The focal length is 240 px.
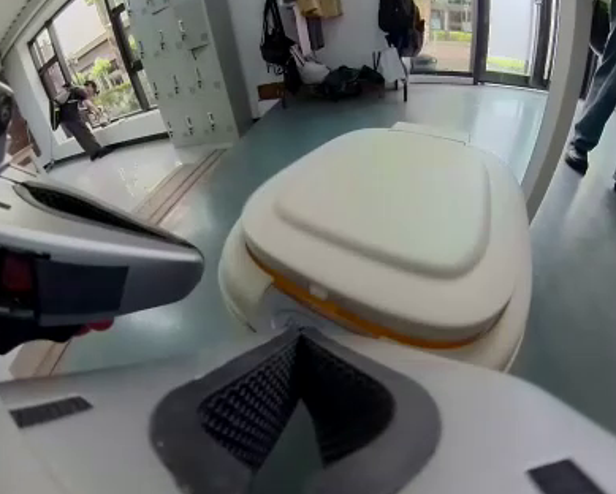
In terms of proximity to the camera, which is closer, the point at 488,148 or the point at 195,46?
the point at 488,148

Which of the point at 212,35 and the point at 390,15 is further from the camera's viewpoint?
the point at 212,35

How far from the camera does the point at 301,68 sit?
1.634 metres

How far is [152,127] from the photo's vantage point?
2702mm

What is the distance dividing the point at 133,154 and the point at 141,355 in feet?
10.237

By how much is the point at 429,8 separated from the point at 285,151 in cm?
227.2

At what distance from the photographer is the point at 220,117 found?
2.051 metres

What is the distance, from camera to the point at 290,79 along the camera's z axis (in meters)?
1.758

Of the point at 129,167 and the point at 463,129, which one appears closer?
the point at 463,129

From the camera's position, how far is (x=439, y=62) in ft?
6.294

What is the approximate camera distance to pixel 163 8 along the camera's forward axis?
125.7cm

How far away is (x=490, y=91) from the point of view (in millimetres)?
1760

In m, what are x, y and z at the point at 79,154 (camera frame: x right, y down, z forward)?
(-4.294, -1.592, 3.180)

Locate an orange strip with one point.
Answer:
[342, 311]

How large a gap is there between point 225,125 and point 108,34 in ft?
8.580

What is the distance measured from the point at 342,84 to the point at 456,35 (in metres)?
1.525

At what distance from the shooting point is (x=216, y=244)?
0.794 m

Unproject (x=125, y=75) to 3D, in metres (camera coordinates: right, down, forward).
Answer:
(-2.671, -2.419, 2.380)
